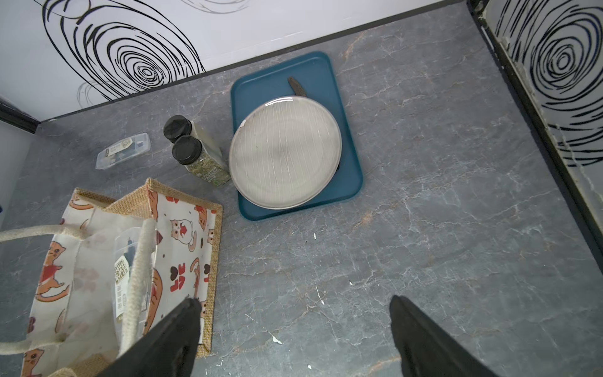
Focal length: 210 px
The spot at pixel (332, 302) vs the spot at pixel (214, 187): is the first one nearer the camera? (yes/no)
yes
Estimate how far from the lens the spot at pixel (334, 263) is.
roughly 12.7 inches
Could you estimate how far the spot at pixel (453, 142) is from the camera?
roughly 13.2 inches
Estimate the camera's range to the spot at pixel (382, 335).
roughly 11.1 inches
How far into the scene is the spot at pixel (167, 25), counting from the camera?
roughly 17.8 inches
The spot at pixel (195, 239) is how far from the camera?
roughly 12.3 inches
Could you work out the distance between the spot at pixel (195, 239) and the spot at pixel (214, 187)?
roughly 4.8 inches
